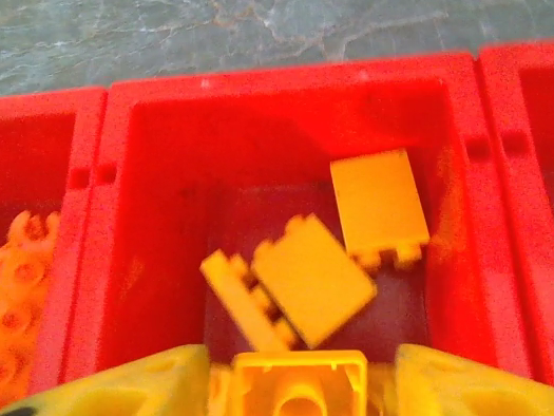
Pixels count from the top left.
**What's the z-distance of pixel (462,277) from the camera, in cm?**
11.8cm.

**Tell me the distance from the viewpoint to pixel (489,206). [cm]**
10.8cm.

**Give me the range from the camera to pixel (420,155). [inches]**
6.3in.

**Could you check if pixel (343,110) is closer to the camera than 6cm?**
No.

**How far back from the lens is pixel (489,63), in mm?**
120mm.

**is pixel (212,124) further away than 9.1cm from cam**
Yes.

